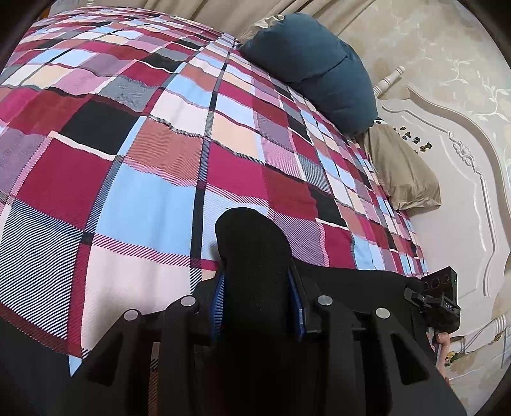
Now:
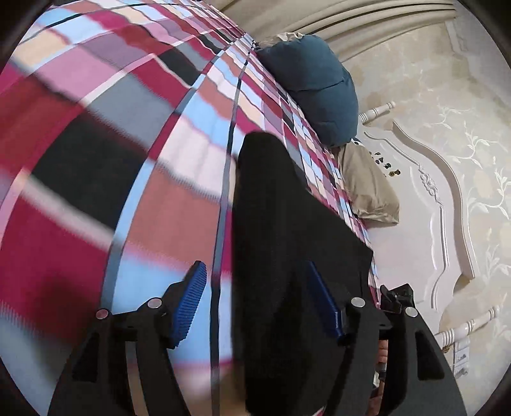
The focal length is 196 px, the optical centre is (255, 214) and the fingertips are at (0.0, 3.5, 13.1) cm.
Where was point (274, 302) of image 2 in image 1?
out of view
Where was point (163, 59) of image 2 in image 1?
[71, 130]
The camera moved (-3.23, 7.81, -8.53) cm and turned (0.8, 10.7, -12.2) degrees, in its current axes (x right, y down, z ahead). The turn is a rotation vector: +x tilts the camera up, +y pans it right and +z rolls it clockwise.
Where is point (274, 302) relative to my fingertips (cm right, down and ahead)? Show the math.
In image 1: out of view, so can't triangulate
Depth ≈ 12.2 cm
Right of the camera ≈ 1.3 cm
Down from the camera ≈ 5.9 cm
From the fingertips = (right, down, depth) − fingertips = (1.3, 5.9, 12.2) − (0.0, 3.5, 13.1) = (1.3, 2.4, -0.9) cm
Would the fingertips close on that exact spot? no
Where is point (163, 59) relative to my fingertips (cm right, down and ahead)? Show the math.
In image 1: (71, 130)
Lens distortion: too large to triangulate
Depth ≈ 14.6 cm
Right of the camera ≈ -10.1 cm
Down from the camera ≈ -16.9 cm
From the fingertips = (right, down, depth) − fingertips = (-10.1, -16.9, 14.6) − (0.0, 3.5, 13.1) = (-10.1, -20.4, 1.5) cm
Would the fingertips close on that exact spot? no
